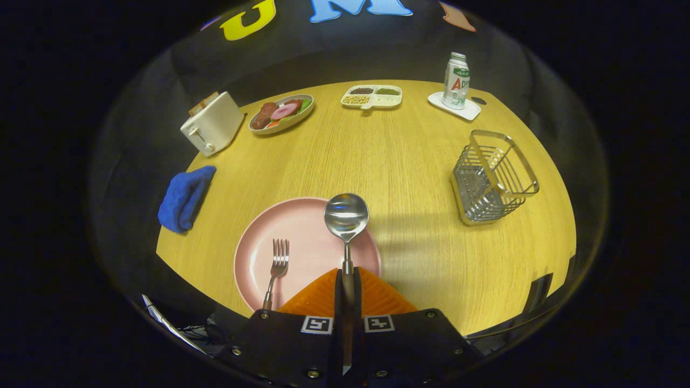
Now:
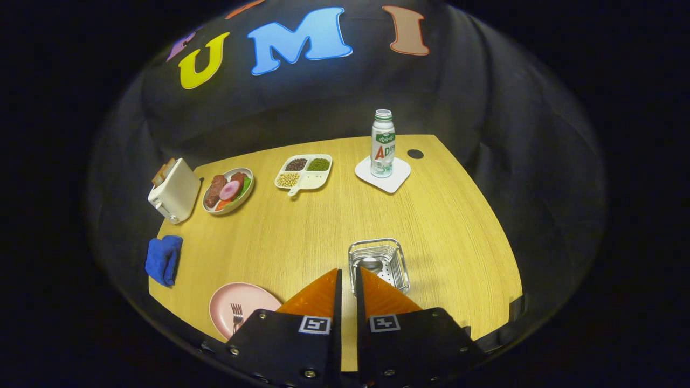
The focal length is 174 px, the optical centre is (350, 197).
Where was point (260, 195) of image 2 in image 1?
[322, 113]
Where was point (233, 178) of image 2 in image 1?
[287, 103]
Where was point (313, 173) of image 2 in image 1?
[384, 97]
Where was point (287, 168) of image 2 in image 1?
[352, 93]
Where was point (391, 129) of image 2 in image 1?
[466, 67]
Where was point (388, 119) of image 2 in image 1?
[463, 59]
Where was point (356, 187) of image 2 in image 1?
[432, 111]
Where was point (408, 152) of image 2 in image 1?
[472, 98]
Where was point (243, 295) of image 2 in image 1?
[296, 221]
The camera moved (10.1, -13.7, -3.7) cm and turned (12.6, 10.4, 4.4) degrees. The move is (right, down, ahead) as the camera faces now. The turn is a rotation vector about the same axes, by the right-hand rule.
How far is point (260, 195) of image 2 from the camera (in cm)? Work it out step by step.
Match in image 1: (322, 113)
Lens distortion: too large to triangulate
Estimated depth ≈ 45.2 cm
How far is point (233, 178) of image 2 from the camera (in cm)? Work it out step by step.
Match in image 1: (287, 103)
Lens distortion: too large to triangulate
Estimated depth ≈ 47.9 cm
